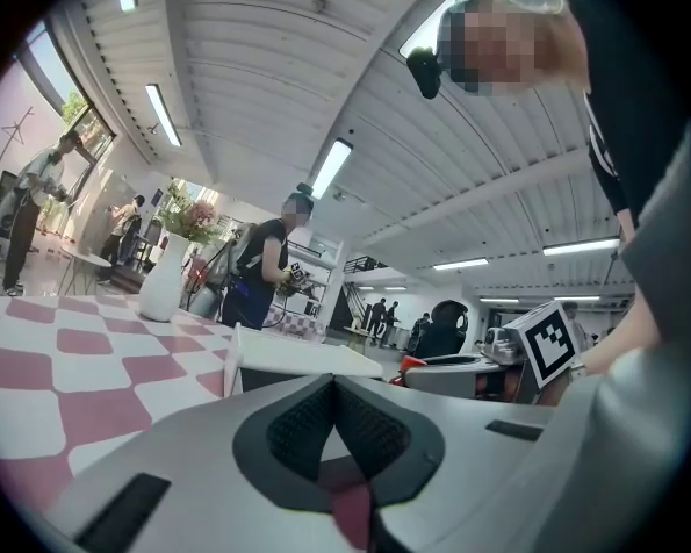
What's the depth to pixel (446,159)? 173.8 cm
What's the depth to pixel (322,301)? 397.2 cm
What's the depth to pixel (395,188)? 252.3 cm
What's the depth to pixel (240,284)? 84.6 cm
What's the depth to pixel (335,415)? 8.9 cm
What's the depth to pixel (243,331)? 26.9 cm
